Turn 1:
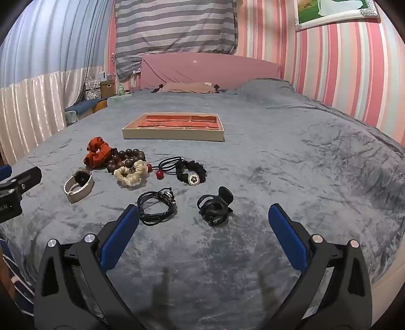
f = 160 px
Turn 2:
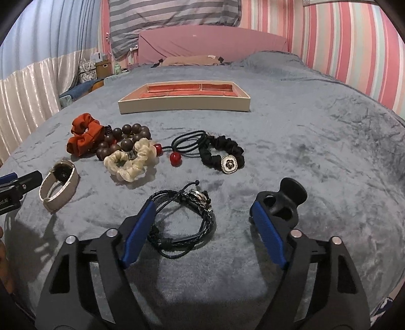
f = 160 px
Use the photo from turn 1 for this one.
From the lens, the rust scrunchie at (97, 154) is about thirty-two centimetres away.
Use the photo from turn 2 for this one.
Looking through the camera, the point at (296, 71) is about seventy-two centimetres away.
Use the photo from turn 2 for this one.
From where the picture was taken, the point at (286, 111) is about thirty-eight centimetres away.
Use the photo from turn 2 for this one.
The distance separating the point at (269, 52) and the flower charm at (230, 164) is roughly one hundred ninety-three centimetres.
